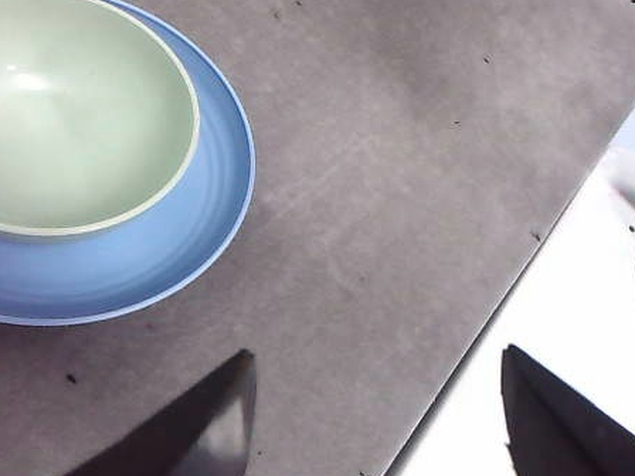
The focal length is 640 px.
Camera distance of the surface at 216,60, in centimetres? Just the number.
42.5

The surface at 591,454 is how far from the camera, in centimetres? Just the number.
8.0

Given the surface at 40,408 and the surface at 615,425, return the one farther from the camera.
surface at 40,408

